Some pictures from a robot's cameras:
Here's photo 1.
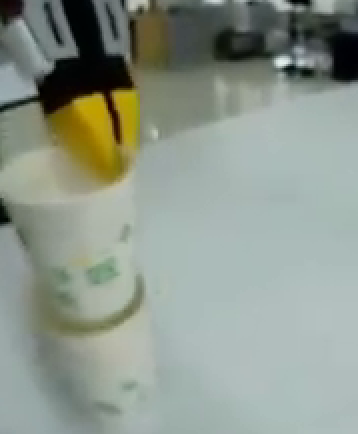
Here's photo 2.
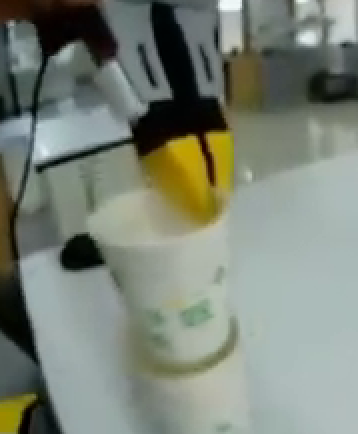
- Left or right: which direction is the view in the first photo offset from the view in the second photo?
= right
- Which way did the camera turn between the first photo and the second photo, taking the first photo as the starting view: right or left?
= left
